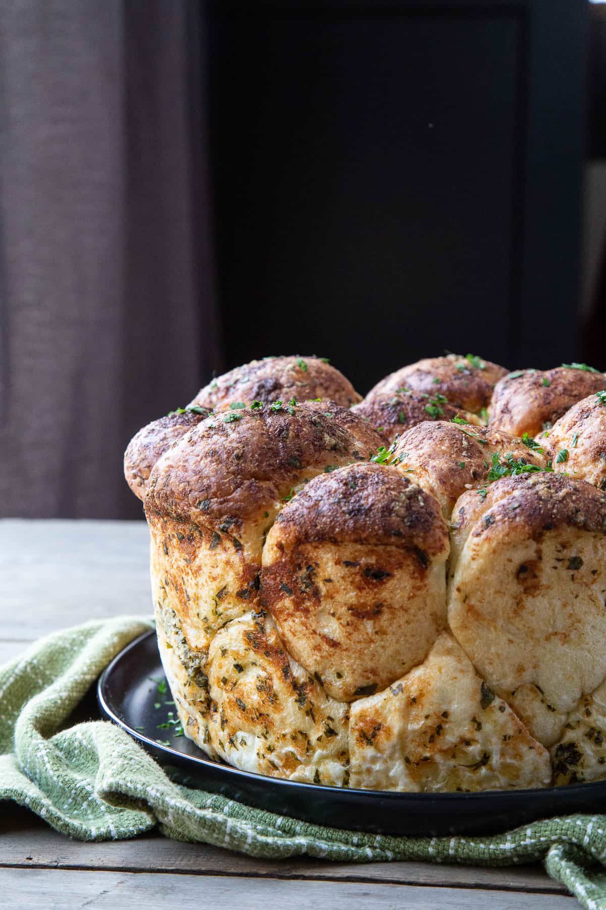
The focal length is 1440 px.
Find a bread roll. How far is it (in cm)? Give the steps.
Position in the image: (229, 515)
Endpoints: (161, 651), (289, 406)
Apparent span = √((289 − 161)² + (651 − 406)²) = 276 px
True span ≈ 10.0 cm
Depth = focal length × true span ÷ apparent span = 1440 × 10.0 ÷ 276 = 52.2 cm
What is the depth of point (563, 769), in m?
0.49
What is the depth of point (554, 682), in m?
0.49
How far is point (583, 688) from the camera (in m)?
0.49
